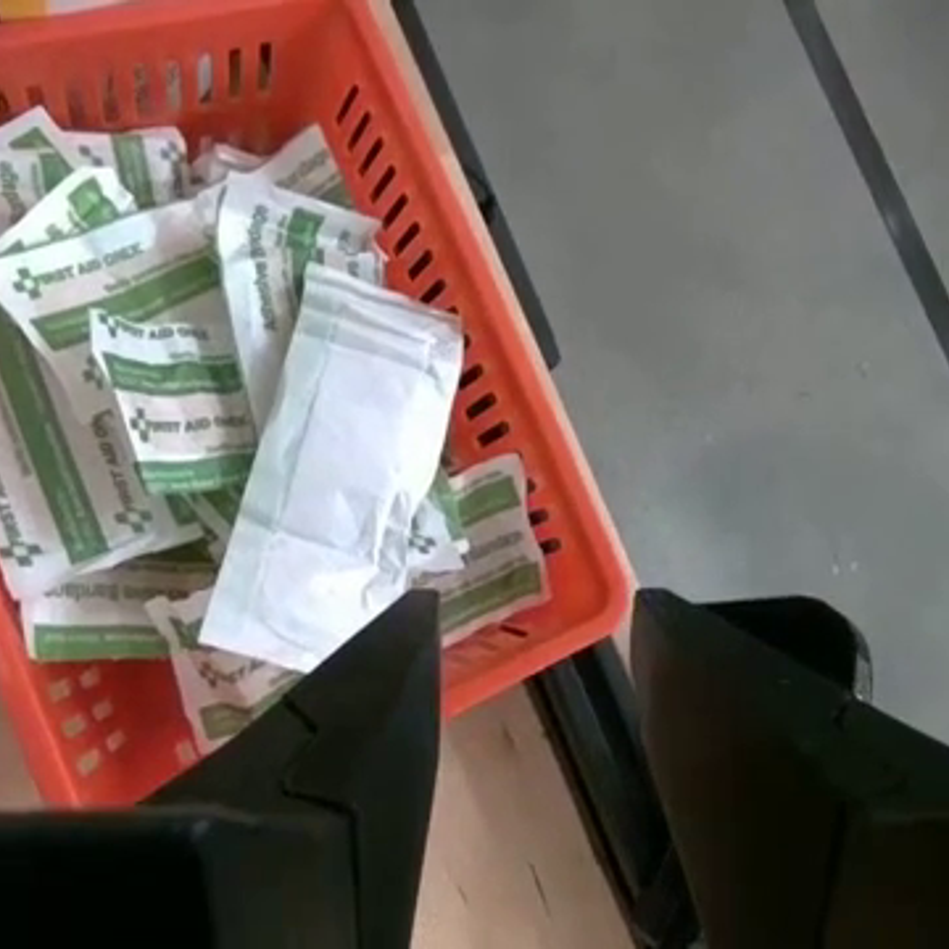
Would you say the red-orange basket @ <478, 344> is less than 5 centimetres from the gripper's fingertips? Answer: No
